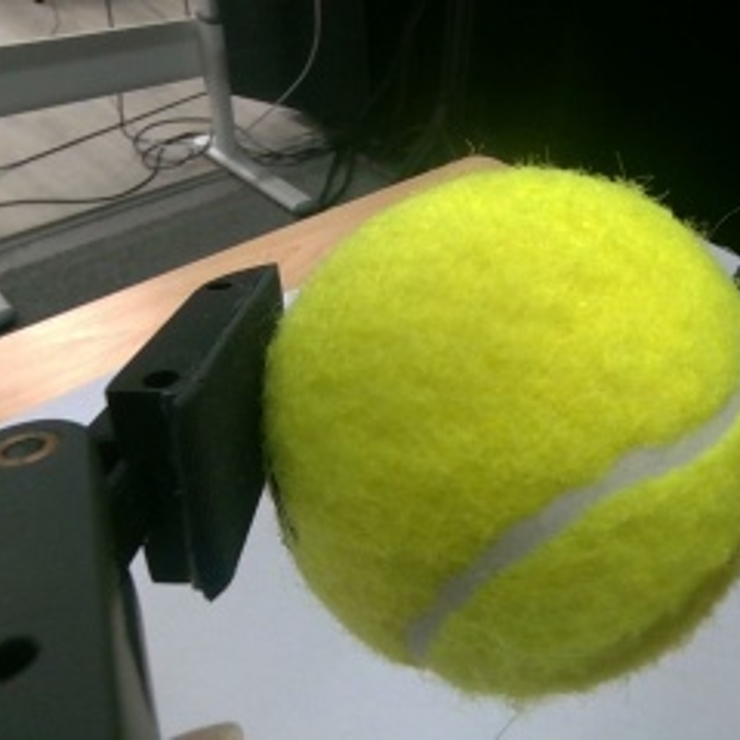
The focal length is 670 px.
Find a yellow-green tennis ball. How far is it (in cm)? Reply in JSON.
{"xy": [522, 411], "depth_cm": 5.6}
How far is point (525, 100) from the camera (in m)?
1.554
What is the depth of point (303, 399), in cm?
6.5
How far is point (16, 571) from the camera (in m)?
0.056
